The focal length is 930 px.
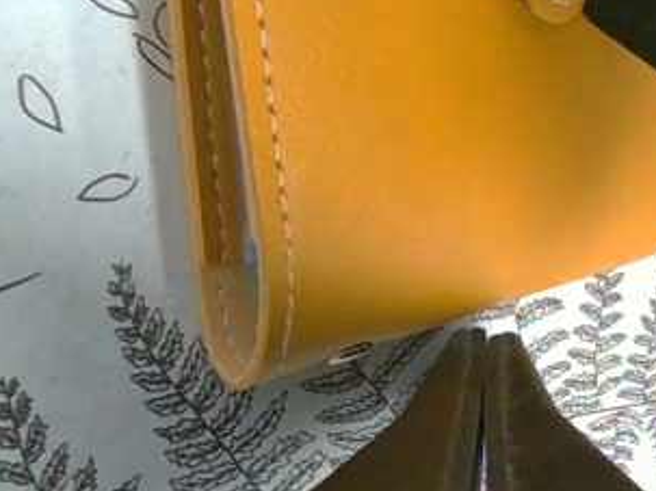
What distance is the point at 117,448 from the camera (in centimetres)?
12.1

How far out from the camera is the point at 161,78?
0.382 ft

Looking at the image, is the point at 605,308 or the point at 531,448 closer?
the point at 531,448

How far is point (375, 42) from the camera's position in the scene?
10.9 cm

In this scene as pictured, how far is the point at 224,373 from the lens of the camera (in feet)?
0.38

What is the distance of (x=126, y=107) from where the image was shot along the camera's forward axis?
0.12 metres

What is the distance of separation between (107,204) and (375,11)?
0.04 metres

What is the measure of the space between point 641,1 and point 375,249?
0.05 meters

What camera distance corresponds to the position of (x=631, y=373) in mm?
176

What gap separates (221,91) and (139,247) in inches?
0.86

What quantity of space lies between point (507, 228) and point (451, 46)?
0.087 feet

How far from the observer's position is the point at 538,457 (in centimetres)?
9.0

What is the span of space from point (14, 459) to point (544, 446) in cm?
6.1

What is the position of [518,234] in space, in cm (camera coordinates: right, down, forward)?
(2.7, -0.2, 12.8)

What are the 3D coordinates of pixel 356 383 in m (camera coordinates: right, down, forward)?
(0.005, 0.020, 0.140)

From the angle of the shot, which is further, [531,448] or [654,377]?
[654,377]

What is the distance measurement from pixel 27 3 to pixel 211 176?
2.7 cm

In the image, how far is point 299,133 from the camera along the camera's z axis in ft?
0.34

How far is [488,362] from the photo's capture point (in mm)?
127

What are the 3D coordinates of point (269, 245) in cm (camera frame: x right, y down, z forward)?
(-0.6, 0.0, 10.5)

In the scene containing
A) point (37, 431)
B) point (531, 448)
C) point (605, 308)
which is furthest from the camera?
point (605, 308)

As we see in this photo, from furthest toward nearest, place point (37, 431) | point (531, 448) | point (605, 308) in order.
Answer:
point (605, 308) → point (37, 431) → point (531, 448)
